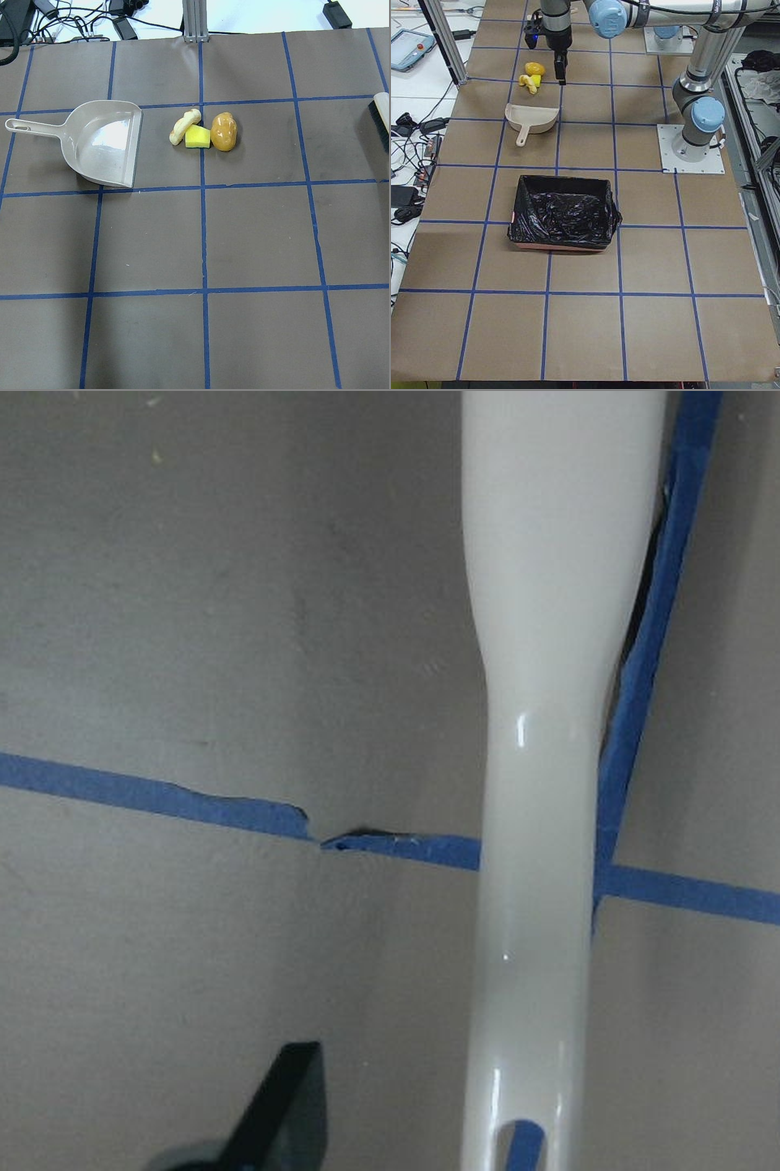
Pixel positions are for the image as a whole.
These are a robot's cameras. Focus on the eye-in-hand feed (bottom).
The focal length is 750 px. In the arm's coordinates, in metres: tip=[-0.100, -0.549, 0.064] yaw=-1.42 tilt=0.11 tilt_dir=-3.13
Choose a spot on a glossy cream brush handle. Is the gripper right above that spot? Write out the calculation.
Glossy cream brush handle: pixel (540, 798)
Where the gripper would land: (548, 1055)
Offset right in the image ≈ -0.001 m
Offset up in the image ≈ 0.057 m
Image right, in the arm's axes = (cos(yaw), sin(yaw)) = (cos(-1.42), sin(-1.42)) = (0.150, -0.989)
Image up, in the arm's axes = (-sin(yaw), cos(yaw)) = (0.989, 0.150)
Move = offset right * image right + offset up * image up = -0.001 * (0.150, -0.989) + 0.057 * (0.989, 0.150) = (0.056, 0.010) m
Target = tip + move = (-0.100, -0.549) + (0.056, 0.010) = (-0.044, -0.539) m
Distance to move = sqrt(0.056^2 + 0.010^2) = 0.057 m
Lined up (within 0.02 m)? 0.057 >= 0.02, so no
